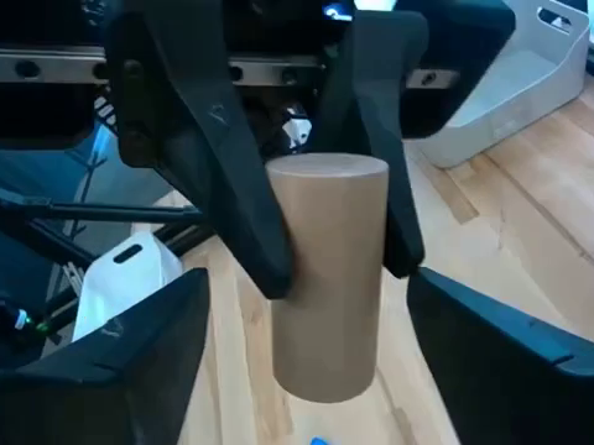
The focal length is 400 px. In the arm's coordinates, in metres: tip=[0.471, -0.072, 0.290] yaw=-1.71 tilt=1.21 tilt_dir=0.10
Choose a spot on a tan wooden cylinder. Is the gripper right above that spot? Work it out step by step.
Tan wooden cylinder: at (329, 184)
Going straight down, the gripper lands at: (317, 289)
Gap right in the image ≈ 0.017 m
Gap up in the image ≈ 0.005 m
Image right, in the arm's axes = (cos(yaw), sin(yaw)) = (cos(-1.71), sin(-1.71)) = (-0.139, -0.990)
Image up, in the arm's axes = (-sin(yaw), cos(yaw)) = (0.990, -0.139)
Move = gap right · image right + gap up · image up = 0.017 · (-0.139, -0.990) + 0.005 · (0.990, -0.139) = (0.003, -0.018) m
New position = tip + move = (0.471, -0.072) + (0.003, -0.018) = (0.474, -0.090) m
Distance to move = √(0.003² + (-0.018)²) = 0.018 m
Lined up (within 0.02 m)? 0.018 < 0.02, so yes
